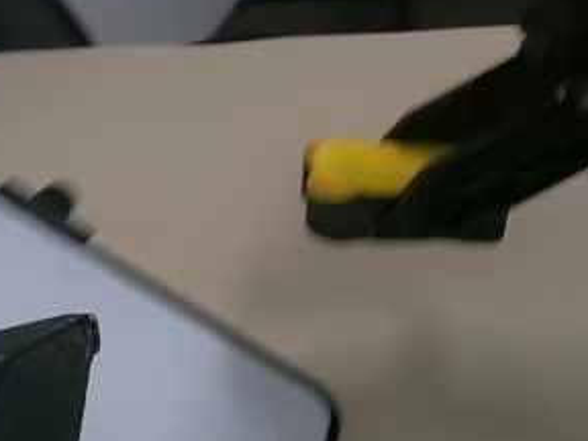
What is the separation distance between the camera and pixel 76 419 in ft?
0.31

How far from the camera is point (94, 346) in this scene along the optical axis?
0.10 meters

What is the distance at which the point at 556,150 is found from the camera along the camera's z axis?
244mm

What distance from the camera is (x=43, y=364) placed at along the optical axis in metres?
0.08

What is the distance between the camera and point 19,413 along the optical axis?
7.5cm

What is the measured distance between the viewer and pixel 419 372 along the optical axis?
31.7 centimetres

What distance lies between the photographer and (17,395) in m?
0.07

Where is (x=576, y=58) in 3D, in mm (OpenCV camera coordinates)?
(81, -46, 235)

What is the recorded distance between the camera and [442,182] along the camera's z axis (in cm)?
25.5

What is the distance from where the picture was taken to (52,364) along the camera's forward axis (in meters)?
0.09
